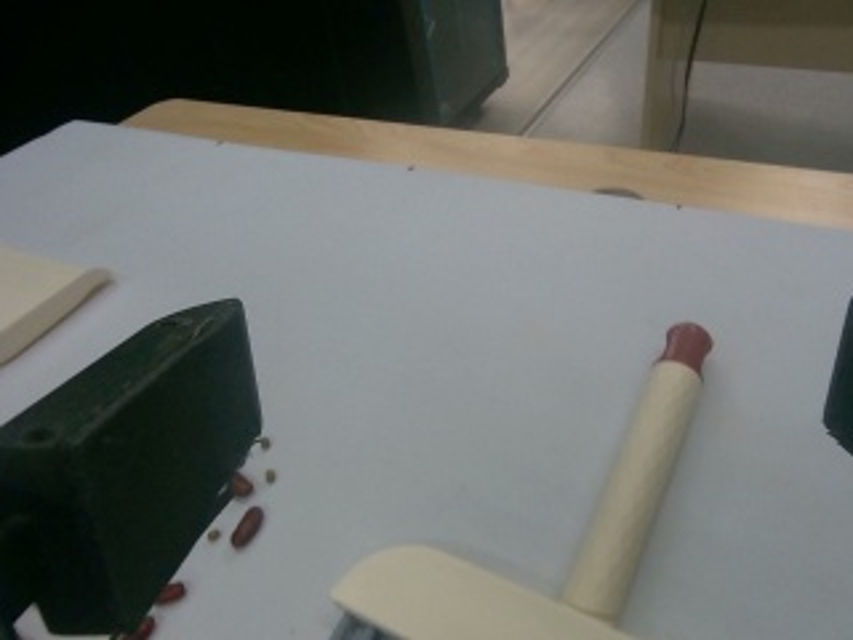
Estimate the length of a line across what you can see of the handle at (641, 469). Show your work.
Real span ≈ 2.1 cm
Edge pixels: (617, 459), (669, 480)
Apparent span = √((669 - 617)² + (480 - 459)²) = 56 px
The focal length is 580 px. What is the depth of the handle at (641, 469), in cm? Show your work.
Distance from the camera = focal length × real span / apparent span = 580 × 2.1 / 56 = 21.8 cm
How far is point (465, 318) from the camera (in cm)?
31.9
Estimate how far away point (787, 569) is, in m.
0.21
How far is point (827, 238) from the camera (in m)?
0.34
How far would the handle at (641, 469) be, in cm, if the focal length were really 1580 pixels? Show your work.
Distance from the camera = focal length × real span / apparent span = 1580 × 2.1 / 56 = 59.2 cm
